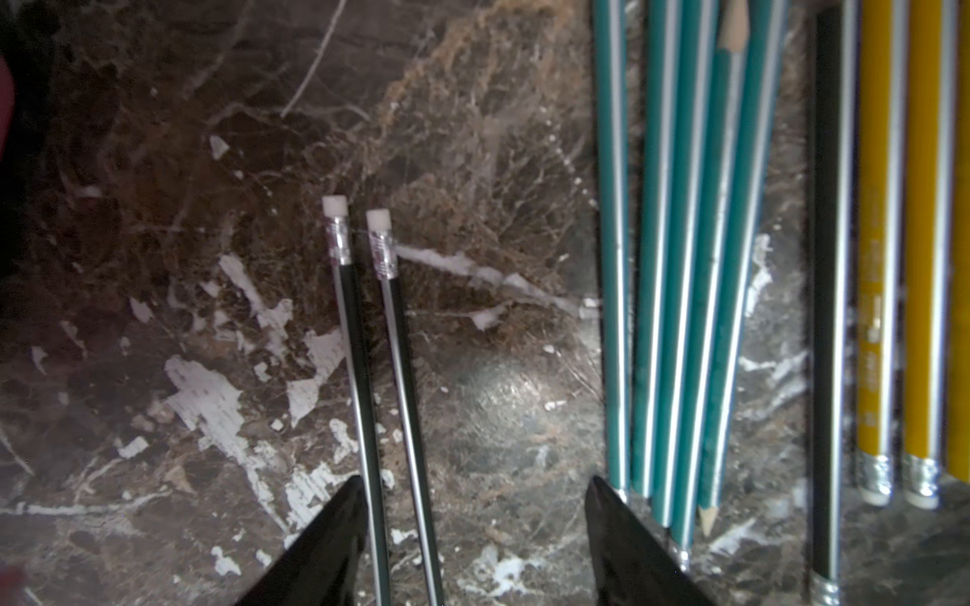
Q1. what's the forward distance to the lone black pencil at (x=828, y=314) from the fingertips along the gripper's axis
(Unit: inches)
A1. 0.9in

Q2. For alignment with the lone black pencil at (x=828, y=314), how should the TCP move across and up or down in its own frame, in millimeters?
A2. right: 102mm / up: 41mm

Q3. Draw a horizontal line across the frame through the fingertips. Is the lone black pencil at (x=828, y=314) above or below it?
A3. above

